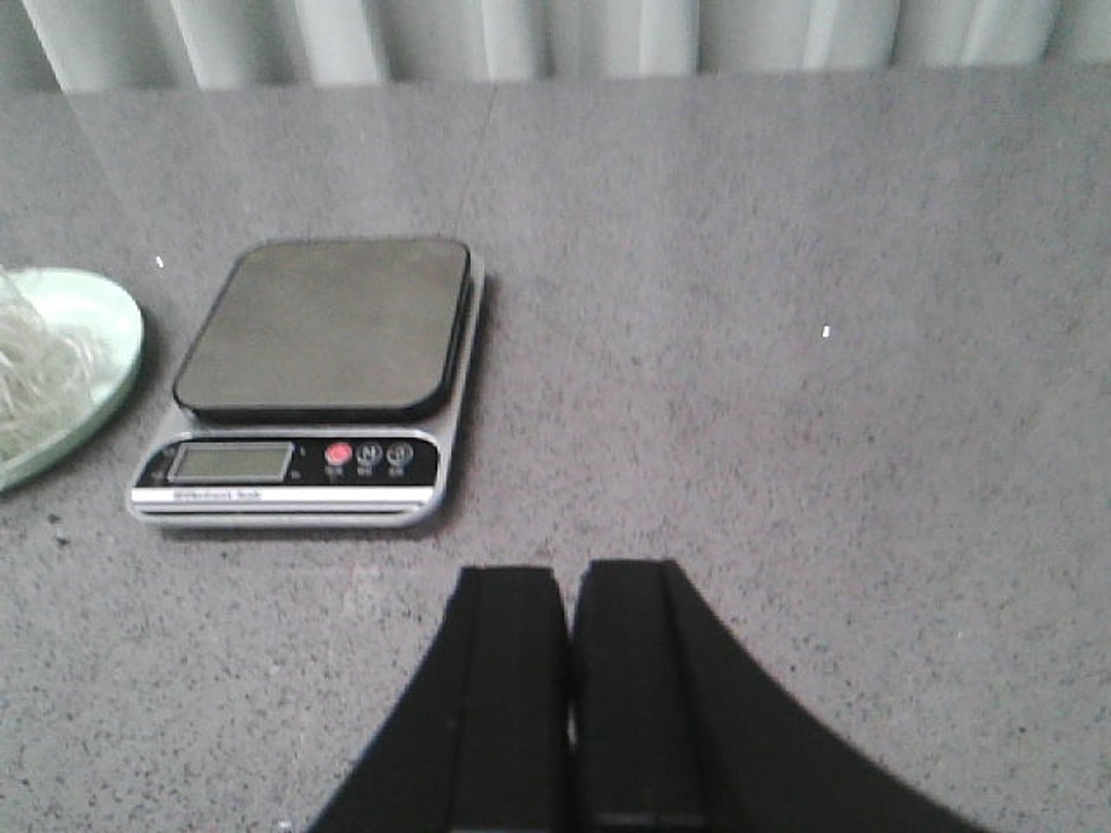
Query: For the scale at x=322, y=382 to reach the location of the pale mint-green plate at x=66, y=295, what distances along the camera's left/right, up/down and forward/back are needed? In cm, please.
Result: left 18 centimetres, then up 5 centimetres, then forward 11 centimetres
Query: Would the scale at x=322, y=382 turn out narrow enough for fingers spreading to 5.8 centimetres? Write 1 for yes and 0 for no.
Result: 0
